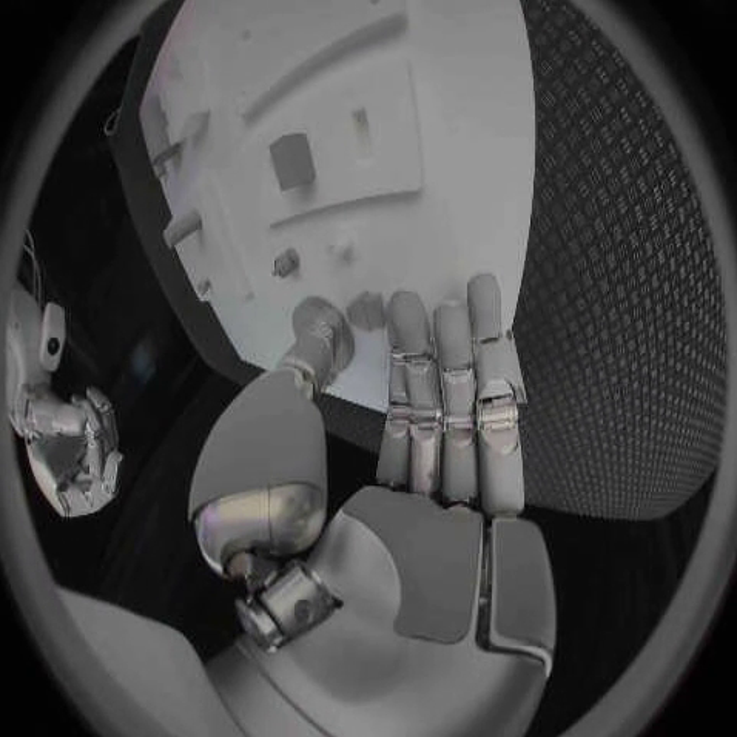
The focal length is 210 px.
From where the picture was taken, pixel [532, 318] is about 3.8 inches away.
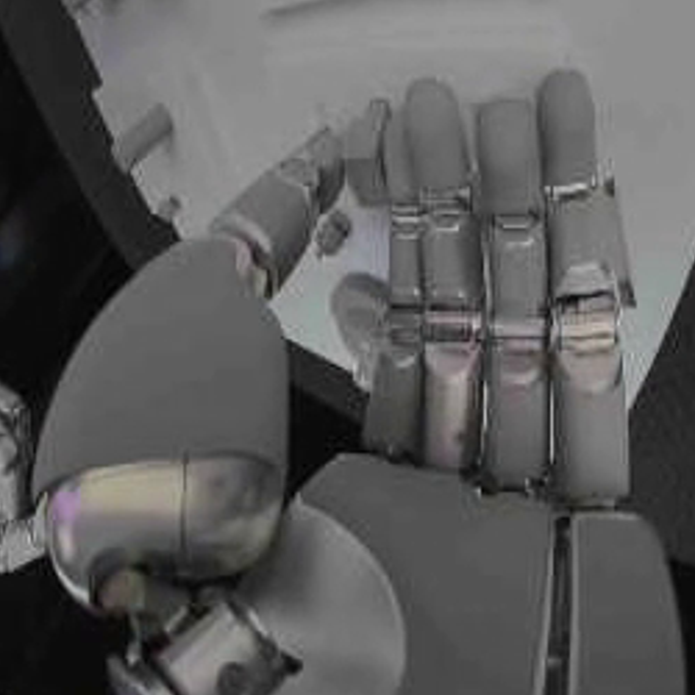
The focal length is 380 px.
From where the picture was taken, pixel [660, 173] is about 3.2 inches away.
